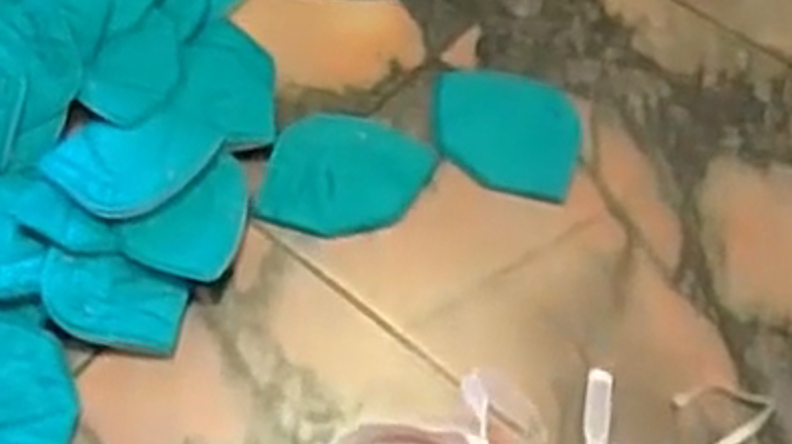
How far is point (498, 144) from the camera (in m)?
1.083
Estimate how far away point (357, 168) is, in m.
1.067
